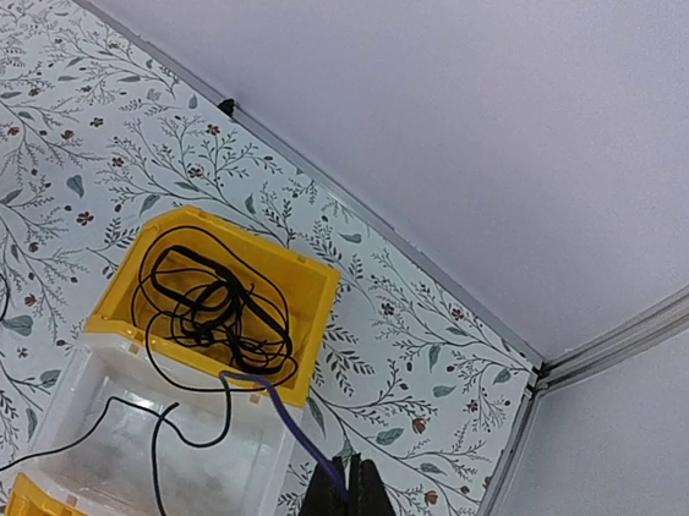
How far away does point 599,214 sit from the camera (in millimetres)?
362

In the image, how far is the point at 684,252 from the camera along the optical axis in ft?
1.065

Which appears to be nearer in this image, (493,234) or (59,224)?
(59,224)

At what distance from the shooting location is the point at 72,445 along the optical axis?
0.254 meters

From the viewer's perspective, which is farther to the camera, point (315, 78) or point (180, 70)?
point (180, 70)

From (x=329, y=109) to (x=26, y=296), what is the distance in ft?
1.245

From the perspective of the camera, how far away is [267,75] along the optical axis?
48.1cm

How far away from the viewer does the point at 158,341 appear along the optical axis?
258mm

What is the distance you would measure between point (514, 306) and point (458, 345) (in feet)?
0.341

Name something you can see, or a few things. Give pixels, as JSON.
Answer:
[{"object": "cable", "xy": [273, 395]}]

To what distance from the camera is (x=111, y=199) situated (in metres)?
0.382

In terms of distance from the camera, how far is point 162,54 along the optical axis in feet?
1.740

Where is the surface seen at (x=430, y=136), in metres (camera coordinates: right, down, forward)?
(0.090, -0.128, 0.420)

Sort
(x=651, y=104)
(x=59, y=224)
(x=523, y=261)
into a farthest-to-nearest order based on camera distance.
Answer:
(x=523, y=261)
(x=59, y=224)
(x=651, y=104)

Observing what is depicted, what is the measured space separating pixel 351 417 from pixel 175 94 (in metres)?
0.444

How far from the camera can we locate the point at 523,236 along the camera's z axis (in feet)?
1.413

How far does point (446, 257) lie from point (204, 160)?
1.026ft

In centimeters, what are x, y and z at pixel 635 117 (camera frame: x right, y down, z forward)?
(25.4, -12.3, 28.9)
